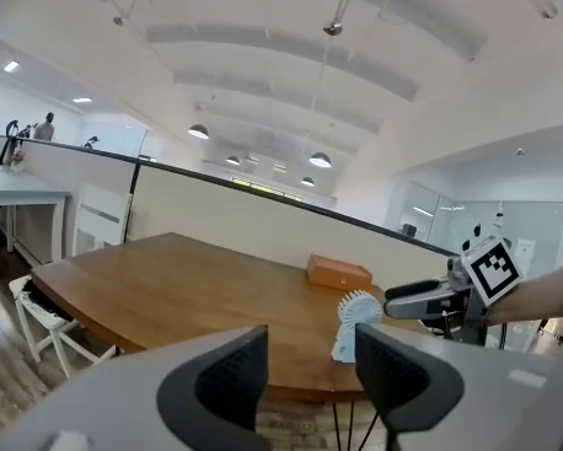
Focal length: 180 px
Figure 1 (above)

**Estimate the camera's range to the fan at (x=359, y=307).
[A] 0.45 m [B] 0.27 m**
B

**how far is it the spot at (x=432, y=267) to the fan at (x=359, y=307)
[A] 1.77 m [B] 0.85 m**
B

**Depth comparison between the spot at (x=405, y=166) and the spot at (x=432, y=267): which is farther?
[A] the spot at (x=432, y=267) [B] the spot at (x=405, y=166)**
B

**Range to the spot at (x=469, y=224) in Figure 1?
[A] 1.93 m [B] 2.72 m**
B

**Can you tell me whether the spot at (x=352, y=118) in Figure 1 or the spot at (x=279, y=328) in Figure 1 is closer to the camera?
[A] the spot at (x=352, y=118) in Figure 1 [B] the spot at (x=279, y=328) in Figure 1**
B

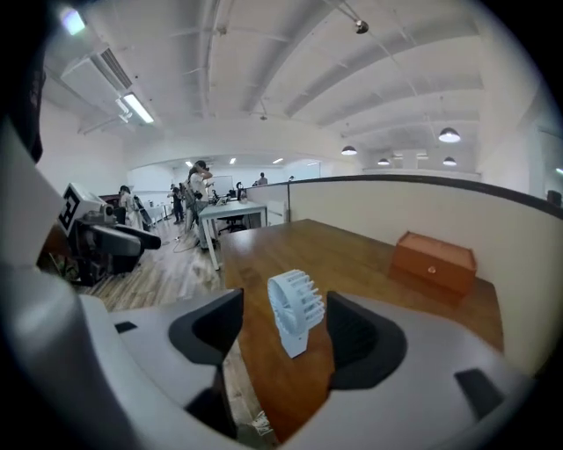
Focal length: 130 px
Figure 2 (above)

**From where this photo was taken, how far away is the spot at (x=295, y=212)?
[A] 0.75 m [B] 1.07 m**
B

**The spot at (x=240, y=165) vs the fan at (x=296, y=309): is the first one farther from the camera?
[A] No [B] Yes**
B

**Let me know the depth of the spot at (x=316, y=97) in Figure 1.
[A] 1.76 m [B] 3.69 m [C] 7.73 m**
B

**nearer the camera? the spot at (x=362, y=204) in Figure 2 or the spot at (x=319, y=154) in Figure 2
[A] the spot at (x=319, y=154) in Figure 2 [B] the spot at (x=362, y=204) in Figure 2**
B

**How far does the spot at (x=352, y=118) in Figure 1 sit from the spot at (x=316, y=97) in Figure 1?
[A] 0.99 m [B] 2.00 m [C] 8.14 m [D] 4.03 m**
A

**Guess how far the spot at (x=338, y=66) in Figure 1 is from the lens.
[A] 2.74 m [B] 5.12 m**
A

